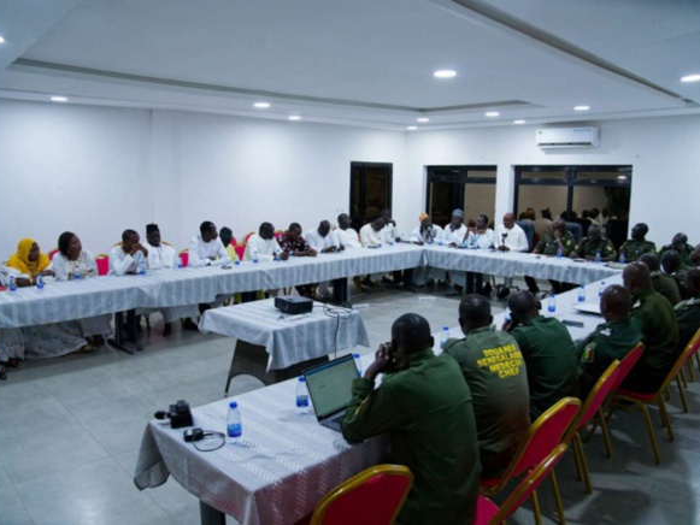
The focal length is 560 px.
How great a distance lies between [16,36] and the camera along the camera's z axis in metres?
3.51

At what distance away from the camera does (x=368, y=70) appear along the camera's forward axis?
198 inches

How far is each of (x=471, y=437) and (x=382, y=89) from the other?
192 inches

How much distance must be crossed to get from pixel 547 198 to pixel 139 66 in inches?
302

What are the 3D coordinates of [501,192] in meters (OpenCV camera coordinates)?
(2.80, -1.30, 10.38)

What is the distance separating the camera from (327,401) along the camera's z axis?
2508mm

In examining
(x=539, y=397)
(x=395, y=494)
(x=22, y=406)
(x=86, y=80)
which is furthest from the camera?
(x=86, y=80)

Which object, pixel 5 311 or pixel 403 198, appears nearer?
pixel 5 311

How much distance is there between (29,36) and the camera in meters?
3.51

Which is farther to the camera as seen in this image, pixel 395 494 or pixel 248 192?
pixel 248 192

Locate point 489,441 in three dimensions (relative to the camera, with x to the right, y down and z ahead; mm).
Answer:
(599, 767, 2409)

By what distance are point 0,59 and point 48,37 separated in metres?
0.64

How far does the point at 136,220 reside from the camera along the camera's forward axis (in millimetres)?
8270

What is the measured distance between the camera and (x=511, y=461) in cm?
240

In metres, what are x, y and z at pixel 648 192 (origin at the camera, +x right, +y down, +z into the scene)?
(4.63, -1.09, 8.75)

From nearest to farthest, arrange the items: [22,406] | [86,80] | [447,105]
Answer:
[22,406], [86,80], [447,105]

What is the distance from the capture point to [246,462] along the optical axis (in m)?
2.08

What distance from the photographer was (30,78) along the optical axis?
539cm

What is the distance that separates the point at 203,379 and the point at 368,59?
9.84ft

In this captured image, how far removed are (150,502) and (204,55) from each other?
335 cm

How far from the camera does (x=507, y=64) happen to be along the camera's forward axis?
4533 millimetres

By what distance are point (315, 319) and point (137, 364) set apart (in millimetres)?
2002

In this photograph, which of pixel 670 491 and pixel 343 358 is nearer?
pixel 343 358
